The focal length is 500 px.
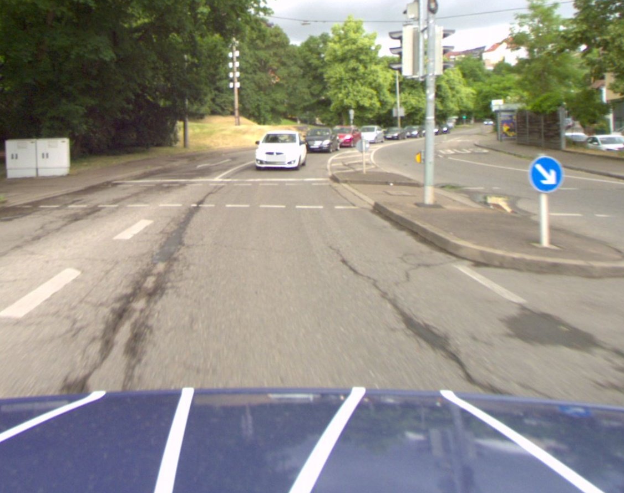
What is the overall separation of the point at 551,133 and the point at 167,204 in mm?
23402

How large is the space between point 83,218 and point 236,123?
5075 cm

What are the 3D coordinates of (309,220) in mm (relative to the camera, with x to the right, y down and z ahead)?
(-129, -478, 9405)

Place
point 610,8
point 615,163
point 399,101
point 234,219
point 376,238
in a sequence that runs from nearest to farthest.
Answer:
1. point 376,238
2. point 234,219
3. point 615,163
4. point 610,8
5. point 399,101

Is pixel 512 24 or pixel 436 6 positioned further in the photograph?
pixel 512 24

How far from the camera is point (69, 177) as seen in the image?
17070 mm

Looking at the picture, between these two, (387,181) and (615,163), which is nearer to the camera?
(387,181)

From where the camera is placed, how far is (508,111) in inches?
1621

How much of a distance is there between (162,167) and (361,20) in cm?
5207

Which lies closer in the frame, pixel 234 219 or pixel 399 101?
pixel 234 219

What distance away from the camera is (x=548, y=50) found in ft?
94.7

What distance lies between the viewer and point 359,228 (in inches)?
347

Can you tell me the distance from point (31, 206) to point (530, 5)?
29.2 meters

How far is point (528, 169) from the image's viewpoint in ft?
66.4

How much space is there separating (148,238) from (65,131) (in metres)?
15.1

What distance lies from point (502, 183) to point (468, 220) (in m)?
7.35

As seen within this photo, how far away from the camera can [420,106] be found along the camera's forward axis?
3043 inches

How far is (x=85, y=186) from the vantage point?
14473 mm

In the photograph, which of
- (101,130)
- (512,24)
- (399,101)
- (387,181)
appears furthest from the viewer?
(399,101)

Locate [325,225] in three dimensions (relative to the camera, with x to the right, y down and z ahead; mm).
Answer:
(140, -374, 9010)

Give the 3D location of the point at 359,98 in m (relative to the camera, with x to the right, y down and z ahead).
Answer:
(5.53, -18.04, 62.89)

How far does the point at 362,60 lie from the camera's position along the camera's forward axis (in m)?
63.9

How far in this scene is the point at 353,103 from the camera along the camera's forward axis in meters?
63.5
